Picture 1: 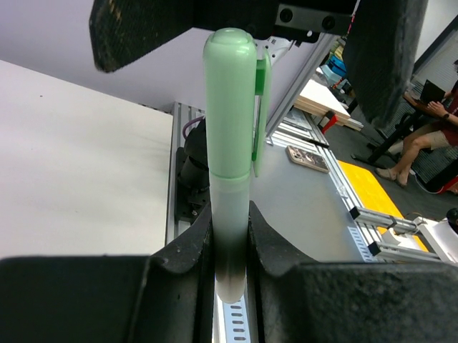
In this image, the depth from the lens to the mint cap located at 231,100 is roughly 8 cm.
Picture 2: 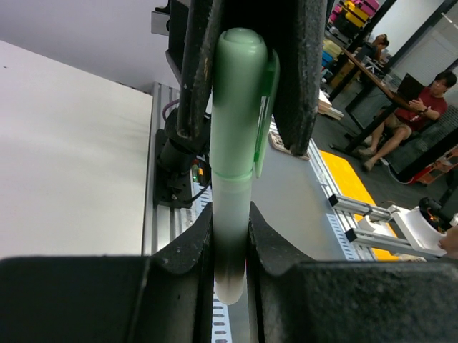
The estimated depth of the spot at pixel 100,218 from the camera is 41 cm.
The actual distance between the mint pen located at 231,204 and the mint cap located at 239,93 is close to 4 cm.
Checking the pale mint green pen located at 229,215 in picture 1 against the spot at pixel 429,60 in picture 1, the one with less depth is the pale mint green pen located at 229,215 in picture 1.
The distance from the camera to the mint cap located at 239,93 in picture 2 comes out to 8 cm.
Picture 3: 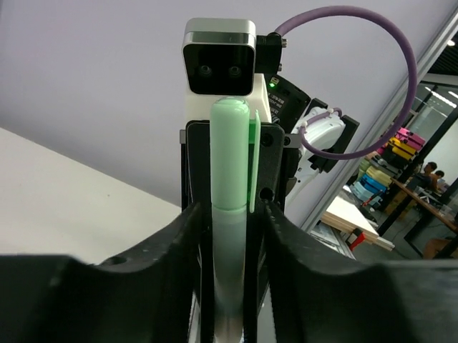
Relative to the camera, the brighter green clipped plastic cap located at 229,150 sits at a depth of 10 cm.
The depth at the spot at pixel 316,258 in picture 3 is 8 cm.
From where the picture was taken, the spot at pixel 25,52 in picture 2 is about 57 cm away.
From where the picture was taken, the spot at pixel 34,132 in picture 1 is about 50 cm away.
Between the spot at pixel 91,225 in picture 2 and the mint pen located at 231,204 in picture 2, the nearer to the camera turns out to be the mint pen located at 231,204 in picture 2.
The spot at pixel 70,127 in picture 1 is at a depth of 54 cm.
